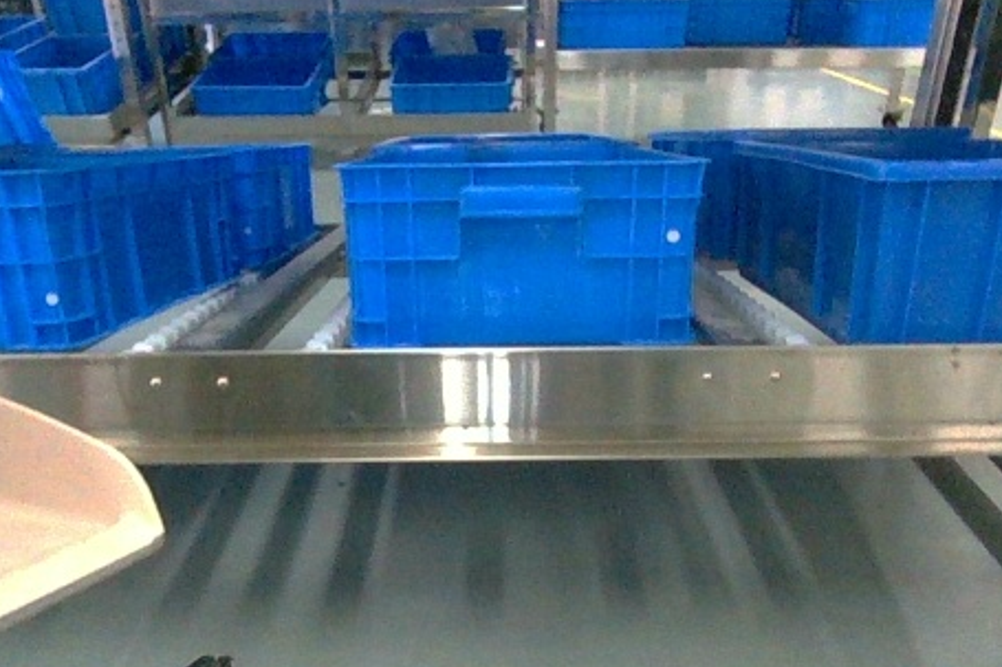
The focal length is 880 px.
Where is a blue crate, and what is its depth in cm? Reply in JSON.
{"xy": [485, 241], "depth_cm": 73.3}
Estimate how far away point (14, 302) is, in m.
0.767
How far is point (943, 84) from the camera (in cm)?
132.2
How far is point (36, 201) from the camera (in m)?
0.746
